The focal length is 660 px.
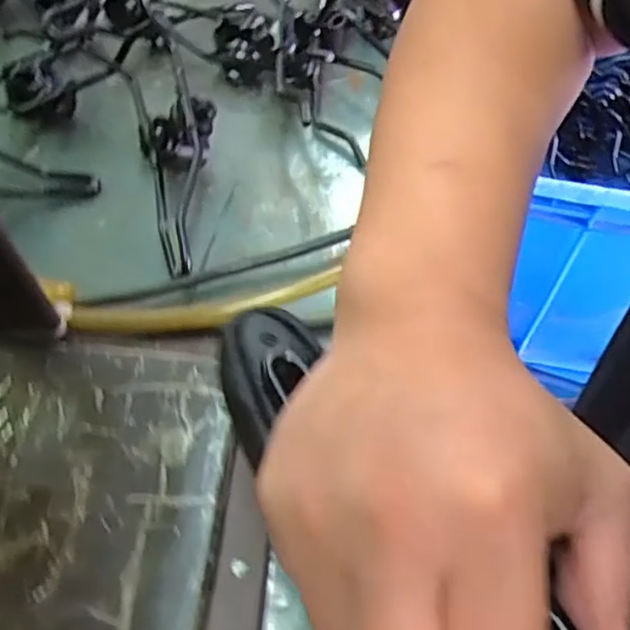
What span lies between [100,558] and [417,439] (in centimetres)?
22.3

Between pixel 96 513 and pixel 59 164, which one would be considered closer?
pixel 96 513

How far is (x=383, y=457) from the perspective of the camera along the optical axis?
0.17m

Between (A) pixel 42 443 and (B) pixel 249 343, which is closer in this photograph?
(B) pixel 249 343

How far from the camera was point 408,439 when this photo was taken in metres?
0.18

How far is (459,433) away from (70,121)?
441 millimetres

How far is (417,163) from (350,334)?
0.07 m

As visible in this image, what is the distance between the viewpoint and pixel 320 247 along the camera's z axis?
17.68 inches

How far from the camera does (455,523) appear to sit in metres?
0.16

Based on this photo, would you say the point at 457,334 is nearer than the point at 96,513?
Yes

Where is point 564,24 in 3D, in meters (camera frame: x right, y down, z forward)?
(0.099, -0.116, 0.262)

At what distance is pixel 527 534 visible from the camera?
158 mm

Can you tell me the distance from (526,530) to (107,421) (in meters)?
0.26

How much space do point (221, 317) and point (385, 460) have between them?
25.8cm

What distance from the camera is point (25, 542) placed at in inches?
13.02

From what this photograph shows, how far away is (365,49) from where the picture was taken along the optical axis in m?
0.53

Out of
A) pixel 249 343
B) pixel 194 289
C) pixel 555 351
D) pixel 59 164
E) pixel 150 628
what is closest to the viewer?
pixel 249 343

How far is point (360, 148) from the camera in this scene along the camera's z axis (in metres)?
0.51

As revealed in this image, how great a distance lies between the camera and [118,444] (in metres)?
0.36

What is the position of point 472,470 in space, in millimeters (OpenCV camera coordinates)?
(39, 38, 162)

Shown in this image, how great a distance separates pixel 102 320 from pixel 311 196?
17.4 centimetres

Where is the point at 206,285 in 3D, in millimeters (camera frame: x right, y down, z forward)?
(-72, -19, 437)

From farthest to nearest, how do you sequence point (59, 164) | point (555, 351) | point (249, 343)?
point (555, 351)
point (59, 164)
point (249, 343)
